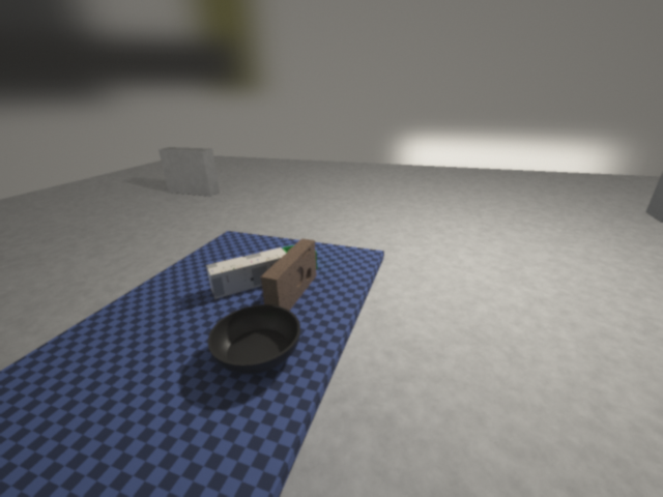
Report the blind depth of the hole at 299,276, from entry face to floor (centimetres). 0.5
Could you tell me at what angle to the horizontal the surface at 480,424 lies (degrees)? 0
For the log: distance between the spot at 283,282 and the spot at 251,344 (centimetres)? 13.9
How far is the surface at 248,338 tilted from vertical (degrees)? 89
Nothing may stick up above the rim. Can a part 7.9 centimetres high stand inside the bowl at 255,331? nope
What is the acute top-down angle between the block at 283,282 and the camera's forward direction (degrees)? 20
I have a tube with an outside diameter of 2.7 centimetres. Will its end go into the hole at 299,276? yep
